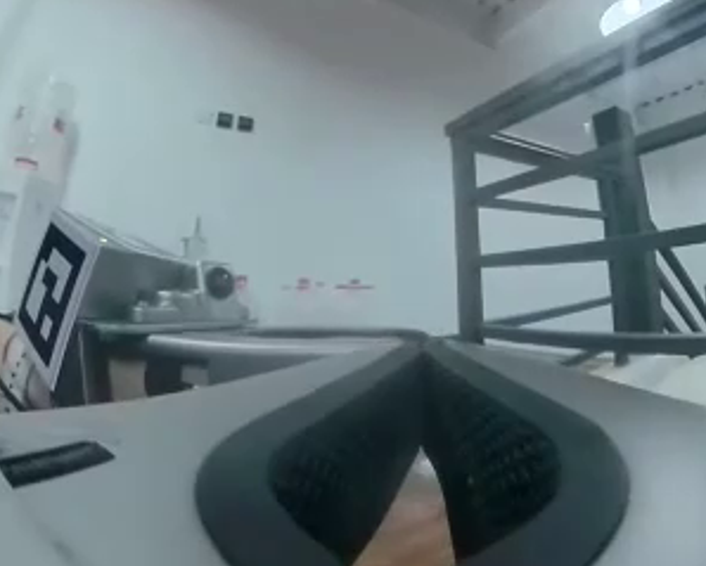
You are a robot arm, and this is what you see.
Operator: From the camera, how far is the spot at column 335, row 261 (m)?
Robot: 2.485 metres
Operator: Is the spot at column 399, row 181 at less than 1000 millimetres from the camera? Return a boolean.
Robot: False
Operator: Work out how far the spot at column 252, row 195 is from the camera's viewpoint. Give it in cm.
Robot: 231.5 centimetres
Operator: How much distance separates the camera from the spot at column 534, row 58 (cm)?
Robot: 321.3 centimetres
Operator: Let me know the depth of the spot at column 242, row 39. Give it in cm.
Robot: 224.1 centimetres
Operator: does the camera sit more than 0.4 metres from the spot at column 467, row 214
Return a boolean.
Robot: True
